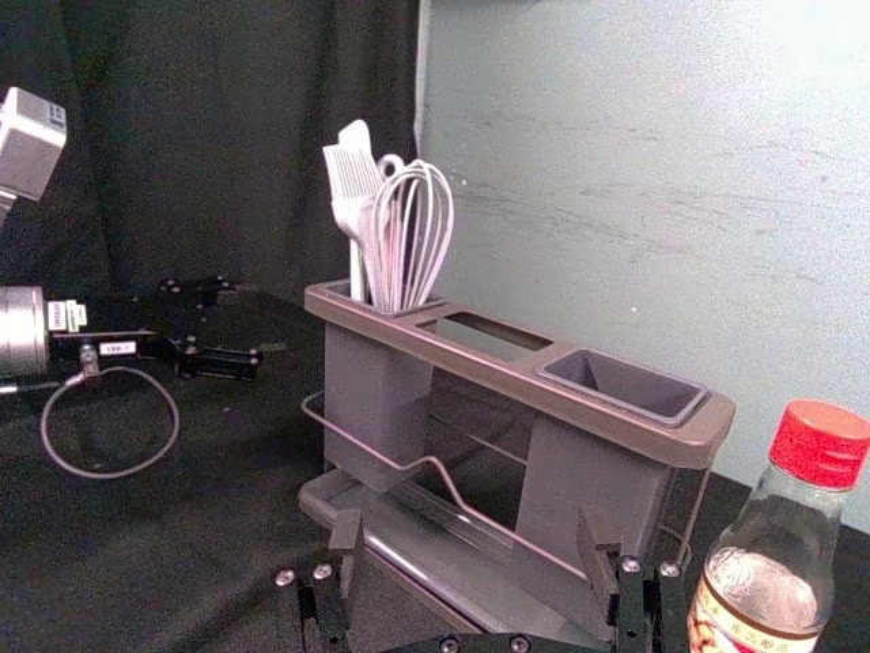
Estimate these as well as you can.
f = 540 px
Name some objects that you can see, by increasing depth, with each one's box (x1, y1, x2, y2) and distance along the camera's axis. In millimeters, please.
- glass bottle: [688, 400, 870, 653]; 215 mm
- gray utensil holder: [514, 350, 708, 633]; 239 mm
- gray utensil holder: [325, 283, 432, 491]; 319 mm
- white spatula: [338, 120, 371, 302]; 333 mm

